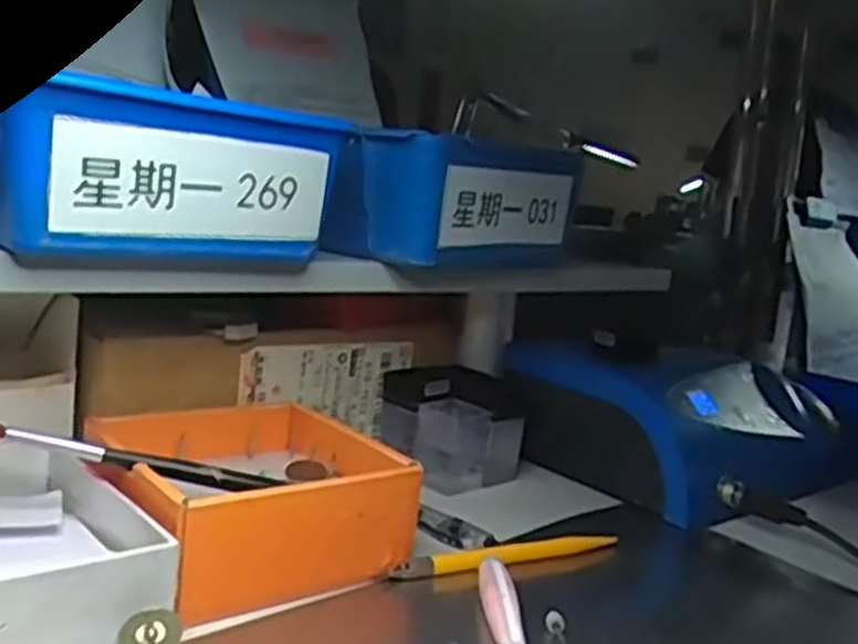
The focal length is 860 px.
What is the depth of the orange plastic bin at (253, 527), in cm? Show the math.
Edge pixels: (117, 489), (421, 466)
Actual size: about 14.5 cm
Apparent size = sqrt((421 - 117)^2 + (489 - 466)^2) = 305 px
Distance from the camera = focal length * actual size / apparent size = 860 * 14.5 / 305 = 40.9 cm
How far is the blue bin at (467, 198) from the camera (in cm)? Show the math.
Edge pixels: (331, 186), (569, 223)
Actual size: about 13.3 cm
Apparent size = sqrt((569 - 331)^2 + (223 - 186)^2) = 241 px
Distance from the camera = focal length * actual size / apparent size = 860 * 13.3 / 241 = 47.5 cm
